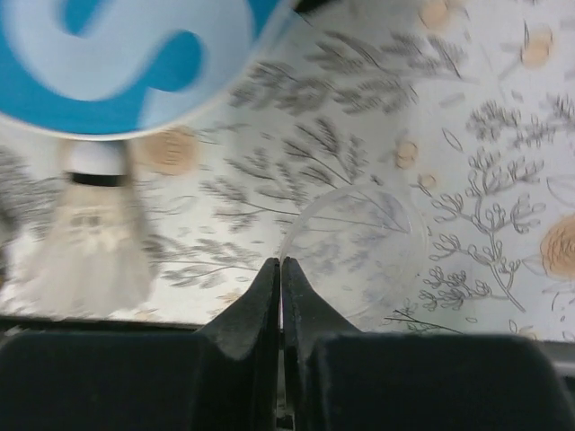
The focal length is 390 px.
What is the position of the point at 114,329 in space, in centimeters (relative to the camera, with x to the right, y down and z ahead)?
(-11.6, 7.7, 25.8)

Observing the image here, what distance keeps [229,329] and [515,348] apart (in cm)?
5.9

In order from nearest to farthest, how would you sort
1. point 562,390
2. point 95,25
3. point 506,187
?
point 562,390 < point 95,25 < point 506,187

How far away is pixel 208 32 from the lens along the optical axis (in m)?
0.159

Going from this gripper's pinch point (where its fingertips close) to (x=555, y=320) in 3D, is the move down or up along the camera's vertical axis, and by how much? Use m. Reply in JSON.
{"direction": "down", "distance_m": 0.040}

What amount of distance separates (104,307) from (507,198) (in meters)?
0.205

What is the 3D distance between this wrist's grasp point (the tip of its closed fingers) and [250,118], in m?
0.081

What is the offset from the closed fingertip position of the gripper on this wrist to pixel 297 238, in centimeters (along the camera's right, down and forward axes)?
(0.8, -0.7, 6.7)

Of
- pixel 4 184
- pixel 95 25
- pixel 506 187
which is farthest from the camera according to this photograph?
pixel 4 184

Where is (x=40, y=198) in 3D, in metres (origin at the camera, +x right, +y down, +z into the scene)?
(-0.142, -0.010, 0.221)

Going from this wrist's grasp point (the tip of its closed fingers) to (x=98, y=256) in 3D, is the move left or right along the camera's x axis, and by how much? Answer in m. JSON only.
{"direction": "left", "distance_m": 0.089}

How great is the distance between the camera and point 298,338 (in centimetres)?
7.3

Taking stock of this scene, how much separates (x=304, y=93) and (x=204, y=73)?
4.7 centimetres

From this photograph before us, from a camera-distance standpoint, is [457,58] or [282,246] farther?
[282,246]

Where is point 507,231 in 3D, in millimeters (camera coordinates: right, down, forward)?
(115, 8, 203)

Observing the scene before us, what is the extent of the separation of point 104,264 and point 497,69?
20.2cm

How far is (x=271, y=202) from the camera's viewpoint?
20.9cm

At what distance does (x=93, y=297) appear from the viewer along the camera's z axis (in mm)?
181

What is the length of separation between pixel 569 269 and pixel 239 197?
0.599ft

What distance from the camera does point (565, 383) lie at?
23.3cm

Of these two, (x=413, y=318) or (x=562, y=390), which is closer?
(x=562, y=390)

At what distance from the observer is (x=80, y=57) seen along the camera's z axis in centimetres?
16.8

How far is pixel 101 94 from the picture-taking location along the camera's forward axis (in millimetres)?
172

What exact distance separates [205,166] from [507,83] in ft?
0.487

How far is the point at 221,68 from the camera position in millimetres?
163

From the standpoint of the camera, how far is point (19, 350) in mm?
33
